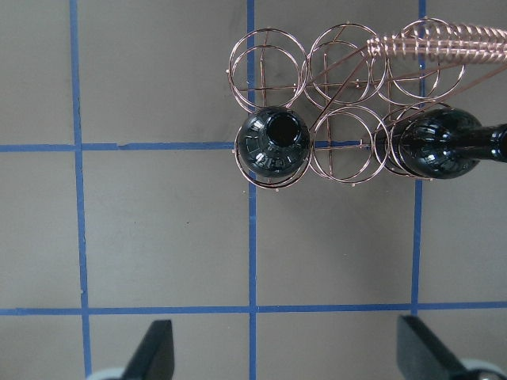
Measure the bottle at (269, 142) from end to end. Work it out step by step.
Physical size ~ 7.0 cm
Edge pixels: (238, 142), (309, 142)
Size in the image = 309 - 238 = 71 px
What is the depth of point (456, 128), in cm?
34.3
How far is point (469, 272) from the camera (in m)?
0.539
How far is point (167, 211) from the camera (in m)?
0.525
